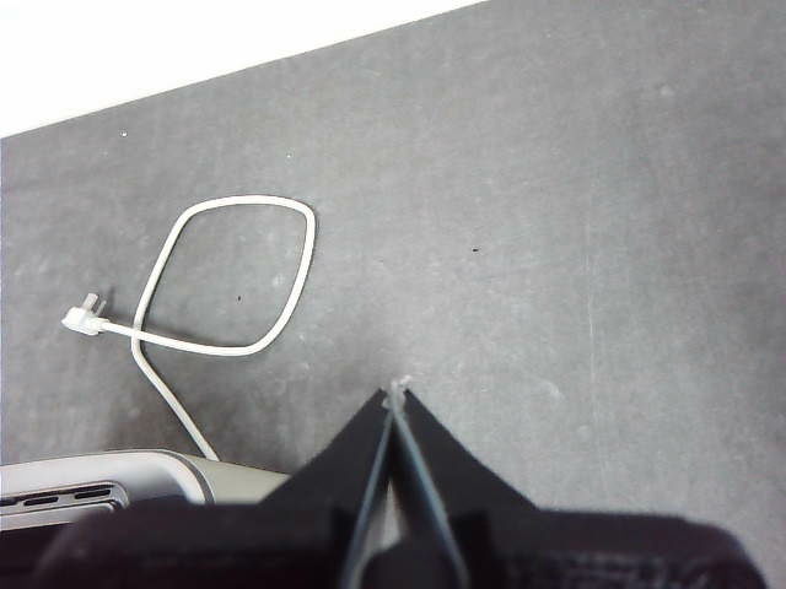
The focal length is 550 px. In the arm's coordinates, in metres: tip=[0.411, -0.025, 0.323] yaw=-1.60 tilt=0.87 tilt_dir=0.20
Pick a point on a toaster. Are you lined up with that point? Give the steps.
Toaster: pixel (116, 488)
Where the gripper would land if it went straight down: (509, 514)
Offset right in the image ~ -0.178 m
Offset up in the image ~ -0.001 m
Image right, in the arm's axes = (cos(yaw), sin(yaw)) = (cos(-1.60), sin(-1.60)) = (-0.029, -1.000)
Image up, in the arm's axes = (-sin(yaw), cos(yaw)) = (1.000, -0.029)
Move = offset right * image right + offset up * image up = -0.178 * (-0.029, -1.000) + (-0.001) * (1.000, -0.029) = (0.004, 0.178) m
Target = tip + move = (0.411, -0.025) + (0.004, 0.178) = (0.415, 0.153) m
Length of the move = sqrt(0.004**2 + 0.178**2) = 0.178 m
Lined up (within 0.02 m)? 0.178 >= 0.02, so no
